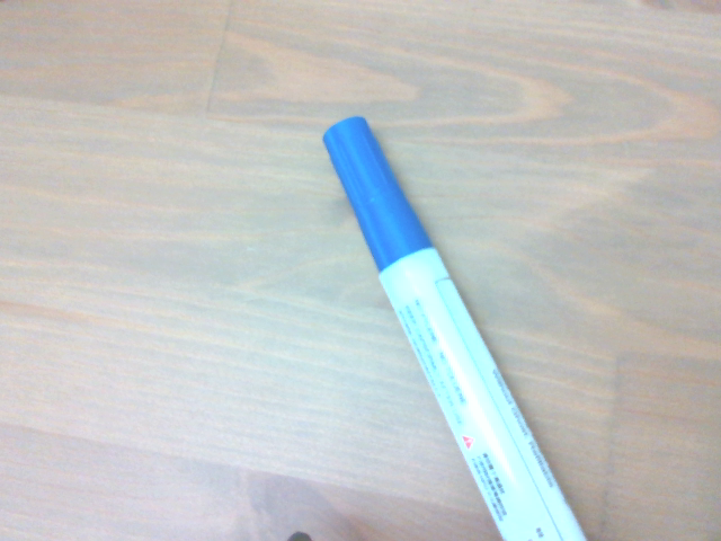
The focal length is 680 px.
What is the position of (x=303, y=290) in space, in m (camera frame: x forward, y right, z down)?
(0.183, -0.016, 0.007)

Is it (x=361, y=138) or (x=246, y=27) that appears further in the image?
(x=246, y=27)

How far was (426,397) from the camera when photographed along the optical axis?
0.17m

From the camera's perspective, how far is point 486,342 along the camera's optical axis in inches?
6.89

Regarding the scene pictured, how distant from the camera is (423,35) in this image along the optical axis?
0.19 metres

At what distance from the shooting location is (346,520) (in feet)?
0.56

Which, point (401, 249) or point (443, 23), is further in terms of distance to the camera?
point (443, 23)

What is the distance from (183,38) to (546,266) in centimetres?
12.3

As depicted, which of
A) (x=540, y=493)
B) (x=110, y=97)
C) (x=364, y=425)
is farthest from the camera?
(x=110, y=97)

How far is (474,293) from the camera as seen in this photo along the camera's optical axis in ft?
0.58

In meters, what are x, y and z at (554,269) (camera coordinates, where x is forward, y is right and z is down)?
(0.177, 0.050, 0.001)

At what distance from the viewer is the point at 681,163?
0.587ft

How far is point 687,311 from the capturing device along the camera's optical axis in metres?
0.17

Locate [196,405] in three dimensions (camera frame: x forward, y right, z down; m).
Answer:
(0.180, -0.043, 0.037)

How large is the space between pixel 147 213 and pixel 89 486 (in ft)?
0.24

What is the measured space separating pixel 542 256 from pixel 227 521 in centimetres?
10.5

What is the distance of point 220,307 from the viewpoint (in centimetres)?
18.4

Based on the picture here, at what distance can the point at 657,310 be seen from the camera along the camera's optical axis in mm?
173

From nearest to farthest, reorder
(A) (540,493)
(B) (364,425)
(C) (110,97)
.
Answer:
1. (A) (540,493)
2. (B) (364,425)
3. (C) (110,97)

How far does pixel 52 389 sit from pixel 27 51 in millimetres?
102

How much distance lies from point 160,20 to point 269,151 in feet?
0.18

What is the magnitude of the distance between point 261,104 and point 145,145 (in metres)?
0.04

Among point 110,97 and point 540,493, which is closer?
point 540,493
